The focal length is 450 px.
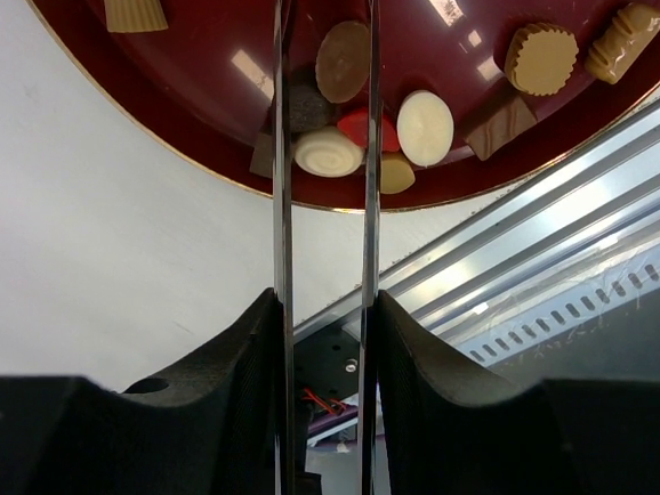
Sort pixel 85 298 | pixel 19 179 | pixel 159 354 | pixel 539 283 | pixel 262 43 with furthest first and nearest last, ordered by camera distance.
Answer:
pixel 159 354 > pixel 85 298 > pixel 539 283 > pixel 19 179 > pixel 262 43

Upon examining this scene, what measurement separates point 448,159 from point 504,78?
0.047m

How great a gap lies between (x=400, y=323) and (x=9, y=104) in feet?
0.813

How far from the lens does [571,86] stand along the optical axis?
21.5 cm

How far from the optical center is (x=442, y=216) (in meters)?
0.274

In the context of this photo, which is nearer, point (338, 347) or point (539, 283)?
point (539, 283)

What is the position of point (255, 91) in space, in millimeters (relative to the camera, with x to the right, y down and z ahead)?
(-38, -79, 226)

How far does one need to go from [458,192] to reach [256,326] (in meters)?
0.161

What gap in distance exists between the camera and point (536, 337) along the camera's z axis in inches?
13.16

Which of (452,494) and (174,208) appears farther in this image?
(174,208)

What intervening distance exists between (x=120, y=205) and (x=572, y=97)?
10.30 inches

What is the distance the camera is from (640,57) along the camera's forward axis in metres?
0.197

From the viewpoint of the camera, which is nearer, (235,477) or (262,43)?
(235,477)

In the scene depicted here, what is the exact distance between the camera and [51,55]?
0.223m

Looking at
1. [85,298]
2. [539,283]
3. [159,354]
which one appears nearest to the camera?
[539,283]

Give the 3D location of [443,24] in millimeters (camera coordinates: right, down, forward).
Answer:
(52, -102, 203)

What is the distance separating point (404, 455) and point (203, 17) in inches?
8.06

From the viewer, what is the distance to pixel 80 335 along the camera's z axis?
0.361 m

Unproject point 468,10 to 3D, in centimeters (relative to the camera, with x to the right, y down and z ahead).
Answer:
(6.2, -10.7, 19.9)

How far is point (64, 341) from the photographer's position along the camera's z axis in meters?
0.366

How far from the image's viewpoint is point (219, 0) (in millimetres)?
201

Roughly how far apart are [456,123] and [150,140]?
16.7 cm

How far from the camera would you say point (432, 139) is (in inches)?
8.65
